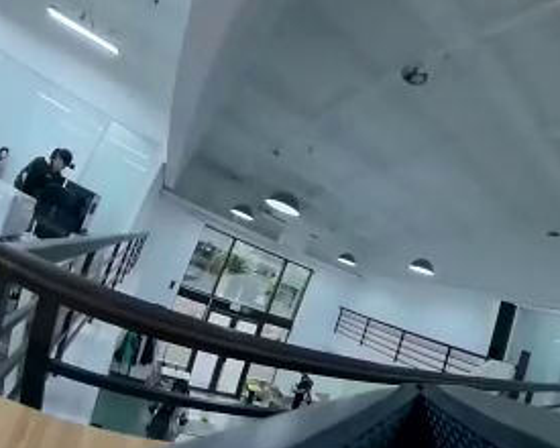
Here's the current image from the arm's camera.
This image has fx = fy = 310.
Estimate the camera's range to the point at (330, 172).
6.04 m
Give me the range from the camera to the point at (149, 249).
7.19 m
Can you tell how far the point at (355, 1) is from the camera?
2.42 m
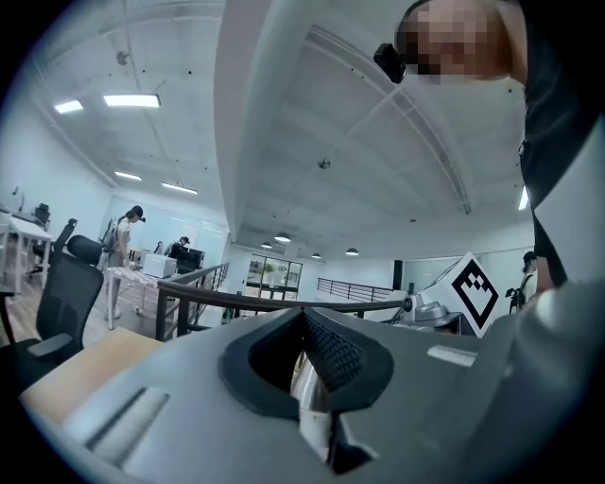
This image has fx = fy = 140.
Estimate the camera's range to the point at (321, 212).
5.30 m
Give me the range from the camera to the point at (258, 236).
6.82 m
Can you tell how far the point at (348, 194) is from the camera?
3.94 m
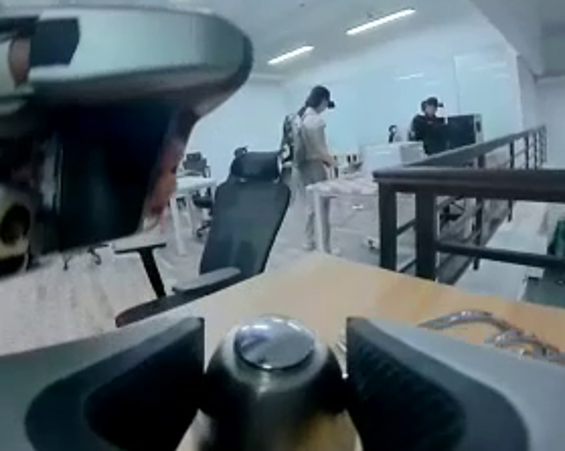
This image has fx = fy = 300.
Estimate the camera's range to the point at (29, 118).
0.09 m
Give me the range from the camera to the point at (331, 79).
5.52 m
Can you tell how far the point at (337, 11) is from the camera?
4.75 m
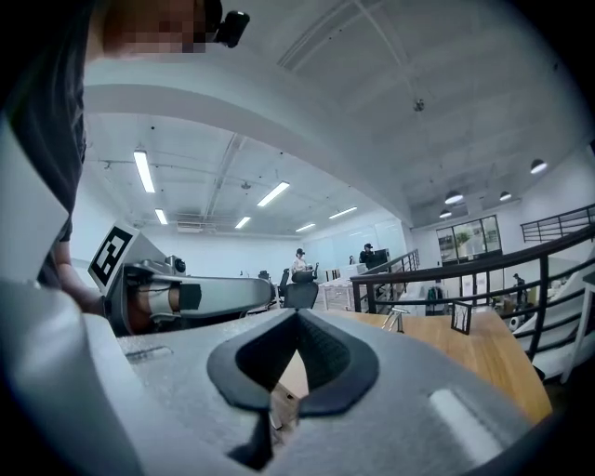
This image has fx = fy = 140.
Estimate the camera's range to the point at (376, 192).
2.05 m
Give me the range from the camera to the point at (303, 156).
1.18 m
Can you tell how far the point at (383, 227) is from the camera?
4.83 m
